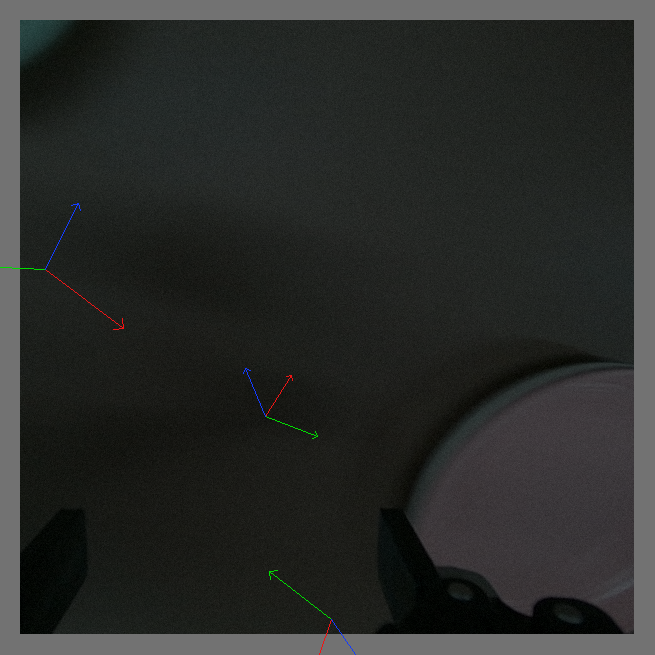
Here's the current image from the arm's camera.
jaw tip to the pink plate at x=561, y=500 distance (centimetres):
26
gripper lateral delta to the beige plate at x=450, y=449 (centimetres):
right 12
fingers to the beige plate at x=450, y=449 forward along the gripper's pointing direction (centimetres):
12
